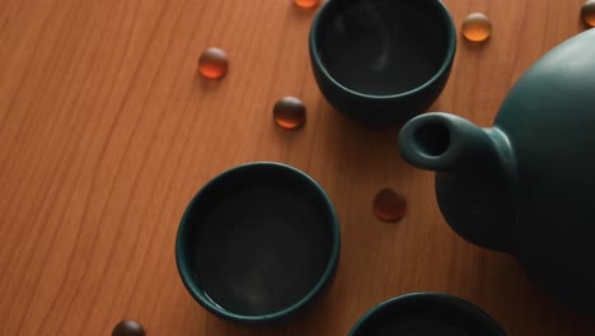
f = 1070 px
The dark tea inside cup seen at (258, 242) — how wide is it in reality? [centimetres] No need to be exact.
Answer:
6
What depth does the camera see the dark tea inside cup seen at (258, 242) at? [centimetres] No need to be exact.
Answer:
43
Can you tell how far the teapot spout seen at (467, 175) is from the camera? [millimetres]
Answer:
369
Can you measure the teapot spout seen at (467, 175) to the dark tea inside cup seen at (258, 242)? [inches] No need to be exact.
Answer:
4
